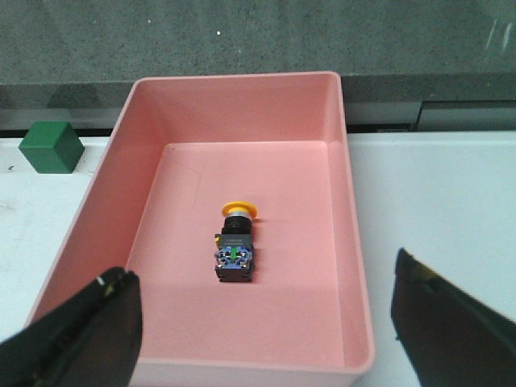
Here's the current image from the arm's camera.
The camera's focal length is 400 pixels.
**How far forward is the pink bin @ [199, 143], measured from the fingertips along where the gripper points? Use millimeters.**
422

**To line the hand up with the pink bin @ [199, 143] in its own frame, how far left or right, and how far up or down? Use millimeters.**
left by 81 and down by 65

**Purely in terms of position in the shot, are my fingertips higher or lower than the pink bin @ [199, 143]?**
lower

